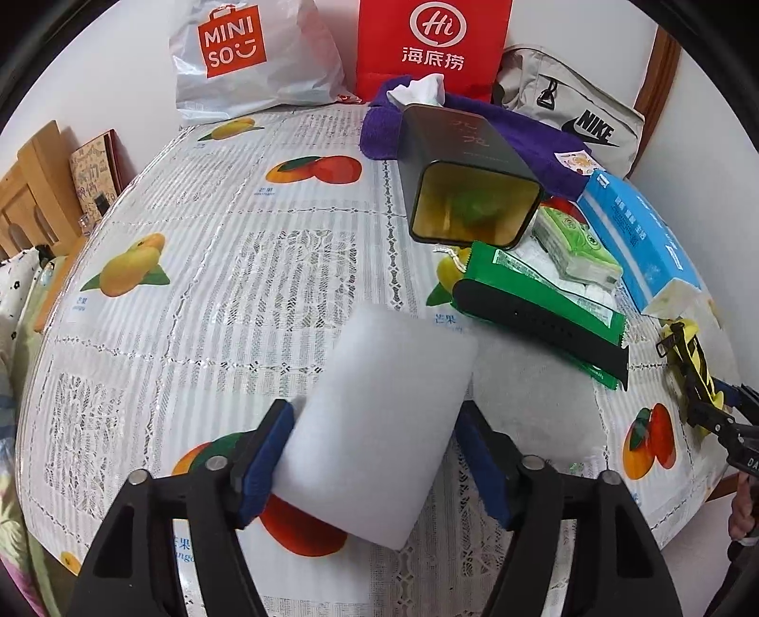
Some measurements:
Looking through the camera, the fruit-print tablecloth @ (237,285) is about 0.154 m away.
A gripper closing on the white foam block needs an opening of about 0.052 m.
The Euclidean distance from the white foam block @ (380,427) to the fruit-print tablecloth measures 0.117 m.
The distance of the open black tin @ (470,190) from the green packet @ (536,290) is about 0.071 m.
